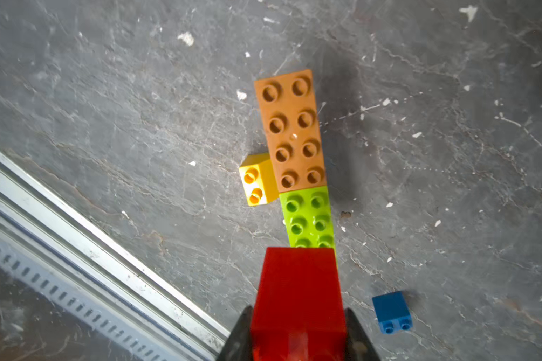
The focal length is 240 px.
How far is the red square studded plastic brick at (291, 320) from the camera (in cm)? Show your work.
True size ≈ 3.2 cm
Opposite edges: (251, 320), (345, 320)
Apparent size = 345 − 251 = 94 px
Distance = focal length × true size ÷ apparent size = 240 × 3.2 ÷ 94 = 8.2 cm
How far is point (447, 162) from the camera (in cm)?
19.9
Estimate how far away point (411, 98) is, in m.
0.181
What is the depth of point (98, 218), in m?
0.233
